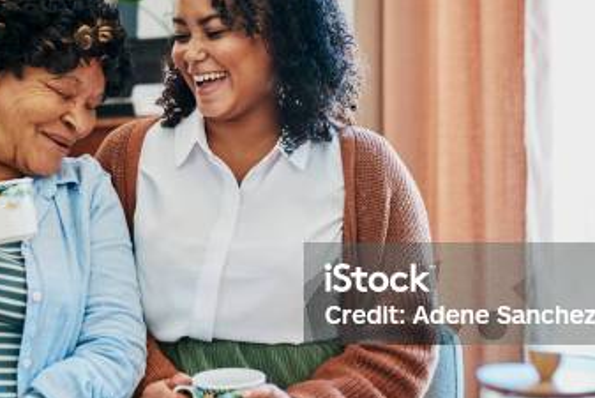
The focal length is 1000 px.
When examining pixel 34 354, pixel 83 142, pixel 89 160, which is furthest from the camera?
pixel 83 142

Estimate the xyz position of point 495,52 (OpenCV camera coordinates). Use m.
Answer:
(0.50, -0.37, 2.57)

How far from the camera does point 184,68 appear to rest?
1575 mm

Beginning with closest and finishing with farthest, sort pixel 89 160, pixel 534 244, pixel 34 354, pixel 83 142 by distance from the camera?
pixel 34 354
pixel 89 160
pixel 534 244
pixel 83 142

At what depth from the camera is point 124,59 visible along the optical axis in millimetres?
1449

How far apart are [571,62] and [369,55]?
22.3 inches

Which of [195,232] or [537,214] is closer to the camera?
[195,232]

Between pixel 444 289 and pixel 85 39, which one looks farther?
pixel 444 289

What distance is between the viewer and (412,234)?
58.8 inches

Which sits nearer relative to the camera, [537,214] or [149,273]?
[149,273]

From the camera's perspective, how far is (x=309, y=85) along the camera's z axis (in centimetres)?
158

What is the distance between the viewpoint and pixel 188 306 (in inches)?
57.7

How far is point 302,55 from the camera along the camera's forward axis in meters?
1.59

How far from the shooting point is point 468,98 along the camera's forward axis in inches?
104

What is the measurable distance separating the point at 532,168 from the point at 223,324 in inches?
51.7

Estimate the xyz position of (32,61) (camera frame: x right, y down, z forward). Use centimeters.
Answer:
(-37, -19, 136)

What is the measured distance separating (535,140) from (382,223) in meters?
1.17

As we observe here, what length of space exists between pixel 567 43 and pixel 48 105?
1592mm

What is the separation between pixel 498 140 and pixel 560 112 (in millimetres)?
164

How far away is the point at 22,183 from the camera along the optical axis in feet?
3.73

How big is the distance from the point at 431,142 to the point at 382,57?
1.03 ft

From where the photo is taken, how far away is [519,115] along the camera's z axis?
2555 mm

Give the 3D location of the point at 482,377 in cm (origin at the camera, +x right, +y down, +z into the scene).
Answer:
(15, 14, 83)
